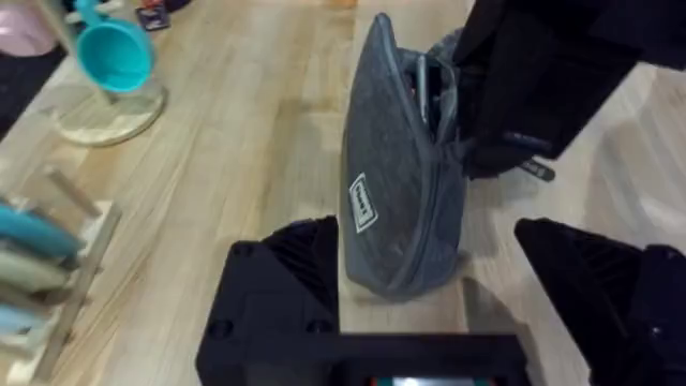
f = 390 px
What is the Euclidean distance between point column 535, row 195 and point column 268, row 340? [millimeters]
293 mm
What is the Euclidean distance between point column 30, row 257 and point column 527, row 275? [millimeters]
319 mm
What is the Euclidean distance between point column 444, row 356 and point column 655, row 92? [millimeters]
453 mm
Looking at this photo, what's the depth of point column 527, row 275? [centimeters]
28.6 cm
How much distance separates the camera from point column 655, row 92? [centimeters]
39.7 cm
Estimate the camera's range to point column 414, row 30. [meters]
0.458 m
